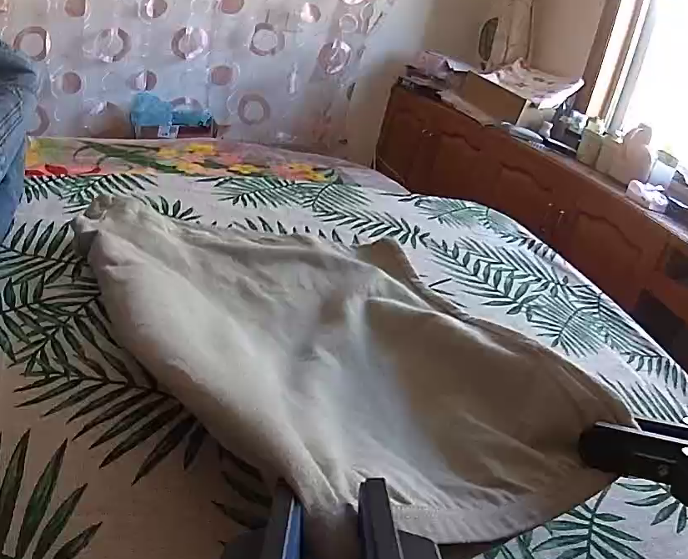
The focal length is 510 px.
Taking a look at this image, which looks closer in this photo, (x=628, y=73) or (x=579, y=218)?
(x=579, y=218)

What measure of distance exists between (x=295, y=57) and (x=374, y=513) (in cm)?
215.5

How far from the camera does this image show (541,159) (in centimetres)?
158.3

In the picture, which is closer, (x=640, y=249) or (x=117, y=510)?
(x=117, y=510)

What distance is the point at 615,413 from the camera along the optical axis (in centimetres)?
17.7

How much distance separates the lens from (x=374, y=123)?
231.4 cm

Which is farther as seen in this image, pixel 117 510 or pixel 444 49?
pixel 444 49

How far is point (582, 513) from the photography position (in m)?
0.209

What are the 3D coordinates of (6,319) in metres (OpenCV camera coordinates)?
(-0.171, 0.014, 0.223)

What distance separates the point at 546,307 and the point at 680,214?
1359 millimetres

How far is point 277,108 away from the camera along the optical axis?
2.082 m

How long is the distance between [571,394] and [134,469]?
17.1 centimetres

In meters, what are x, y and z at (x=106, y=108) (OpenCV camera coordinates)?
(-0.915, -0.709, 1.813)

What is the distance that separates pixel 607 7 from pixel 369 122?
1.183 meters

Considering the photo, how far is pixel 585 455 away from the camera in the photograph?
0.571 ft

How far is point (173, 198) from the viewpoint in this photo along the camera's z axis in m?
0.388

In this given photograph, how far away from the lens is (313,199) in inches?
18.11

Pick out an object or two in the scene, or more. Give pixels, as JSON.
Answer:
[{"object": "beige pants", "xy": [344, 352]}]
